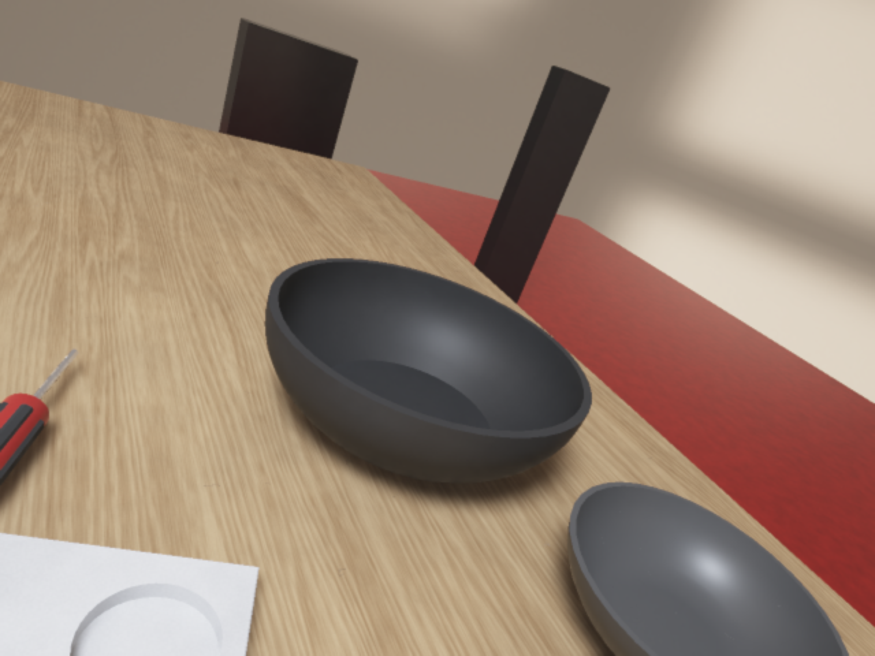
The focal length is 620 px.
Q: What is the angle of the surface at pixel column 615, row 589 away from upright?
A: 90 degrees.
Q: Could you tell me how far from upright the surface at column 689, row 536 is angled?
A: 33 degrees.
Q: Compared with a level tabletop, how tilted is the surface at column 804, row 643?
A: 61 degrees.
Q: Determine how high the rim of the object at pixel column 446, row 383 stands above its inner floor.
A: 2.1 inches.
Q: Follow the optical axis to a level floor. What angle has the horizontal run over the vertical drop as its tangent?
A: 67 degrees.
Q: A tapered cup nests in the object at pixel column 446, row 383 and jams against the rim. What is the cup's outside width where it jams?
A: 6.8 inches.
